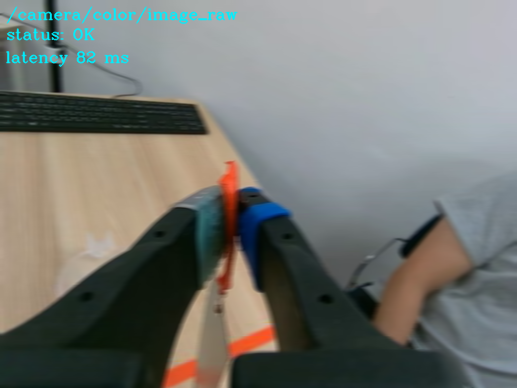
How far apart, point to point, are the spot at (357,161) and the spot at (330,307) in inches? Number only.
34.1

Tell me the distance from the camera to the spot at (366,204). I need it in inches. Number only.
37.9

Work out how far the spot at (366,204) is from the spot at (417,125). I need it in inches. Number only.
10.8

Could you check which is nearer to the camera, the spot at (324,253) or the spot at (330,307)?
spot at (330,307)

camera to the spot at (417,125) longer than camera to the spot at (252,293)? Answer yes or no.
yes

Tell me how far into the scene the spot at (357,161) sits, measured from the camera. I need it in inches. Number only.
34.9

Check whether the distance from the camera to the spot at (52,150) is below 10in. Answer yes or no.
no

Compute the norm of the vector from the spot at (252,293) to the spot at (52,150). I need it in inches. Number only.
17.7

